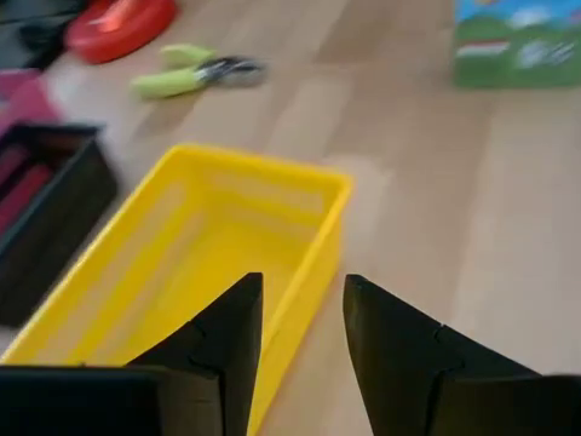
the spot at pixel x=573, y=62 compared to the spot at pixel x=523, y=263, nearer	spot at pixel x=523, y=263
distant one of the yellow tray near x=201, y=242, the spot at pixel x=355, y=337	yellow tray near x=201, y=242
the spot at pixel x=485, y=136 z-depth (inches)	9.7
true distance the yellow tray near x=201, y=242 to the spot at pixel x=424, y=202 (inches)	5.4
the spot at pixel x=42, y=233 distance from viewpoint (inches)	9.6
the spot at pixel x=42, y=233 / the spot at pixel x=355, y=337 distance (inches)	9.1
spatial distance the spot at pixel x=40, y=237 to the spot at pixel x=485, y=136 (inches)	11.4
the spot at pixel x=40, y=237 depth value (inches)	9.6
